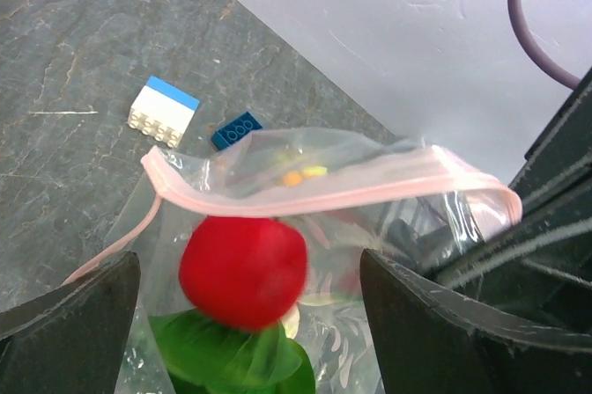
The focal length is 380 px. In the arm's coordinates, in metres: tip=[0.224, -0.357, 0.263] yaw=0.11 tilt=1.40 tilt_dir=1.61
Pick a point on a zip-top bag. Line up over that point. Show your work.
Zip-top bag: pixel (394, 198)
Spot straight below the gripper: (143, 352)
Offset right in the image ≈ 0.019 m
Offset up in the image ≈ -0.001 m
Image right, in the arm's axes = (cos(yaw), sin(yaw)) = (cos(0.11), sin(0.11)) = (0.994, 0.110)
Image up, in the arm's axes = (-sin(yaw), cos(yaw)) = (-0.110, 0.994)
Move = offset right * image right + offset up * image up = 0.019 * (0.994, 0.110) + (-0.001) * (-0.110, 0.994) = (0.019, 0.001) m
Target = tip + move = (0.224, -0.357) + (0.019, 0.001) = (0.243, -0.356) m
Distance to move = sqrt(0.019^2 + 0.001^2) = 0.019 m
Lined up before the move (within 0.02 m)? 0.019 < 0.02, so yes
